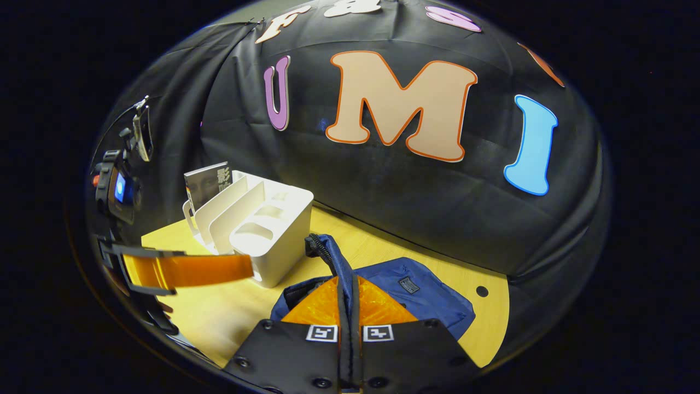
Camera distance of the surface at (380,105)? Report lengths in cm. 36.9 centimetres
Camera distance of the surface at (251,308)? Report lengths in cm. 27.7 centimetres
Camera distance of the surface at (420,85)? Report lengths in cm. 30.1 centimetres
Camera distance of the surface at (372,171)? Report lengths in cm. 50.0 centimetres
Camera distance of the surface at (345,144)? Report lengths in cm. 47.7 centimetres
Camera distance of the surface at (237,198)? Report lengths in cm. 45.6 centimetres
